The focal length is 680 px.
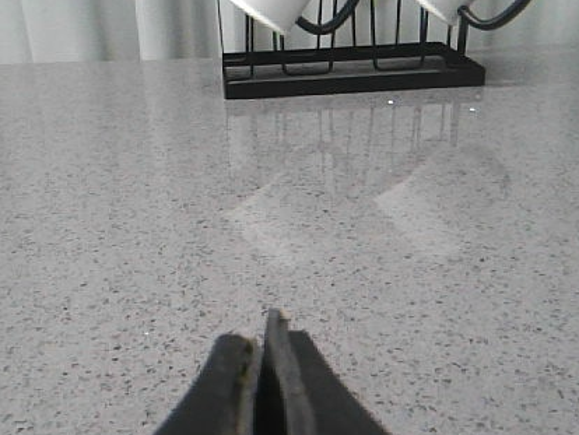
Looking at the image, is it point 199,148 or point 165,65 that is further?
point 165,65

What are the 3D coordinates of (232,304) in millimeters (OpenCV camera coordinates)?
(-24, 37, 288)

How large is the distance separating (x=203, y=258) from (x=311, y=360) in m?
0.22

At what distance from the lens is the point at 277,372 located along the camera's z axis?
10.2 centimetres

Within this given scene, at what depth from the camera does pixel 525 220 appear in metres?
0.35

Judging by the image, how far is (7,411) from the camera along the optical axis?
0.23 metres

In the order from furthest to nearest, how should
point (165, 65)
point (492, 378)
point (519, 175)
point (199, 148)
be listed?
point (165, 65), point (199, 148), point (519, 175), point (492, 378)

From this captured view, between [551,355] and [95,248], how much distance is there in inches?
8.32

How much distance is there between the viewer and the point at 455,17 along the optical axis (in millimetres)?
566

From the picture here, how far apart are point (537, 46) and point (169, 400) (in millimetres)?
634

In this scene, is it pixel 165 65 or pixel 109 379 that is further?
pixel 165 65

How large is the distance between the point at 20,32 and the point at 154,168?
40.8 cm

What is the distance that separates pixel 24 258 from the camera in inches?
12.98

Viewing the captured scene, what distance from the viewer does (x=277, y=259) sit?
0.32 m

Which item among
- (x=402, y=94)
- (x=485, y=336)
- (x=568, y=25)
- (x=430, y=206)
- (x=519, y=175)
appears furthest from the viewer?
(x=568, y=25)

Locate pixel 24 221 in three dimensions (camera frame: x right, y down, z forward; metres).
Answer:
(-0.145, 0.002, 0.369)

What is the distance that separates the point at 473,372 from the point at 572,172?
211mm

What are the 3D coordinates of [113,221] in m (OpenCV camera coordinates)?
(-0.095, 0.002, 0.366)

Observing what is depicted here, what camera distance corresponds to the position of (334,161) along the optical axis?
0.44 metres

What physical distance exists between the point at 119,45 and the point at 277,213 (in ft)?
1.58

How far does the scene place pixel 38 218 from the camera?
1.221 ft

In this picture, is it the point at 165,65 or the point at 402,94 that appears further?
the point at 165,65

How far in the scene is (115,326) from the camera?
0.898 ft
